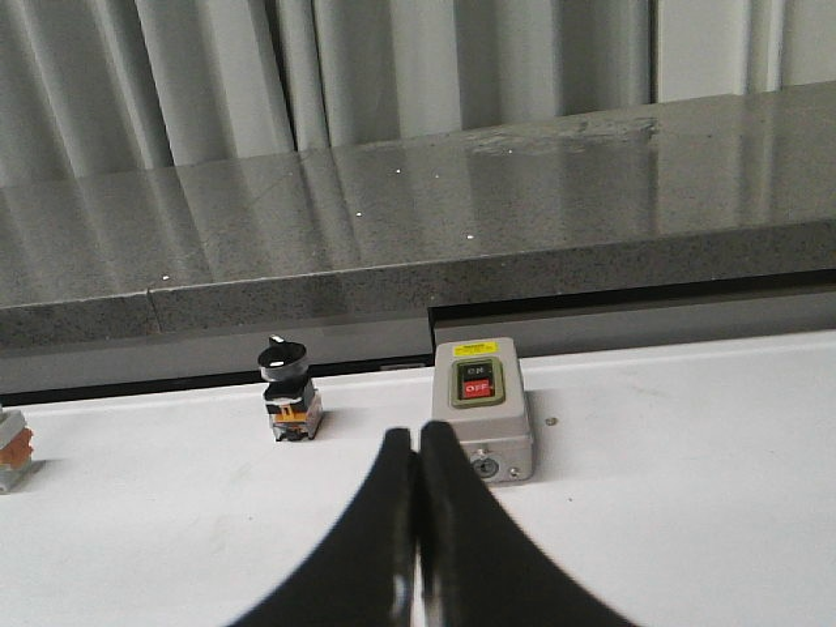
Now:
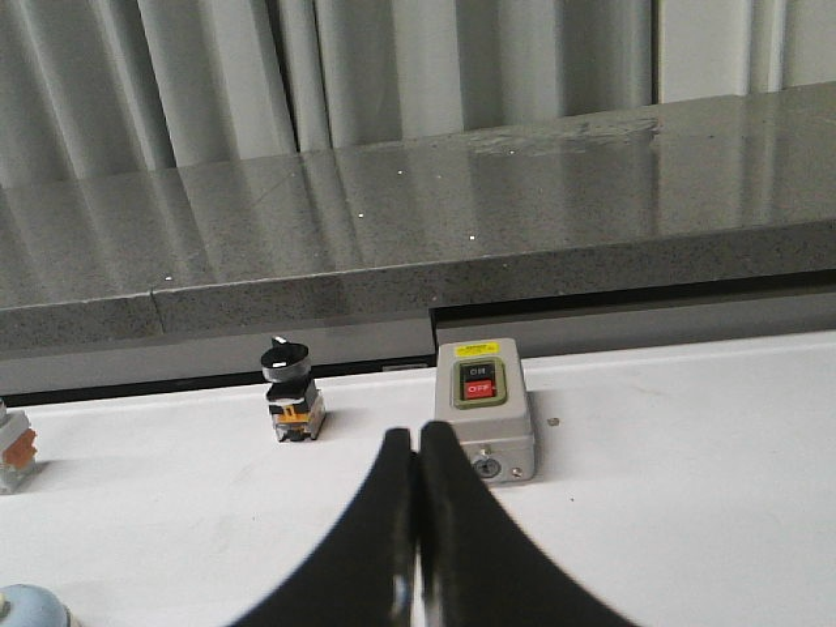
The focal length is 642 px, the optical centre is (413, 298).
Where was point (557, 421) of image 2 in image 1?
[555, 420]
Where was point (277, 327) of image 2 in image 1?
[275, 326]
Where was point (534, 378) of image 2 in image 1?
[532, 377]
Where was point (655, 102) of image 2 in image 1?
[653, 101]
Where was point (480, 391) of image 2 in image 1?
[477, 390]
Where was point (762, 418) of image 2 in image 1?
[760, 418]
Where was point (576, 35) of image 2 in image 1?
[575, 35]
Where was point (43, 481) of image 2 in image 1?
[40, 480]
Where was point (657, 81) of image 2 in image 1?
[655, 81]
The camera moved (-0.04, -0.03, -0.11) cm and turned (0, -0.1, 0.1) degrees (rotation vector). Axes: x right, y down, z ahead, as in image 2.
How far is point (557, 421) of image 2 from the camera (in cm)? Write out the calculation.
Match in image 1: (555, 420)
Lens distortion: small
Corrected for the turn = (555, 420) rotated by (0, 0.1, -0.1) degrees = (556, 420)
Disparity in x = 556 - 557 = -1 px, too small to triangulate
Depth ≈ 44.7 cm
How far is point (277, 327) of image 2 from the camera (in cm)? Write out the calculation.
Match in image 1: (275, 326)
Lens distortion: small
Corrected for the turn = (275, 326) rotated by (0, 0.1, -0.1) degrees = (276, 326)
Disparity in x = 276 - 277 = -1 px, too small to triangulate
Depth ≈ 54.4 cm
